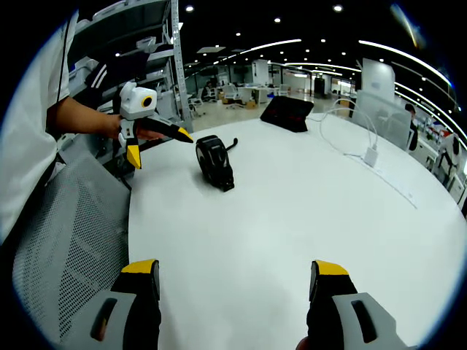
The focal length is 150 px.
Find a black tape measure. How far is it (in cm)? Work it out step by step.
Pixel: (211, 151)
Edges: (213, 185), (217, 137)
Apparent span = √((217 - 213)² + (185 - 137)²) = 48 px
Real span ≈ 9.2 cm
Depth = focal length · real span / apparent span = 150 · 9.2 / 48 = 28.8 cm
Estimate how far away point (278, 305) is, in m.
0.127
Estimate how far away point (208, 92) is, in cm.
487.6
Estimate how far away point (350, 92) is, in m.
3.508
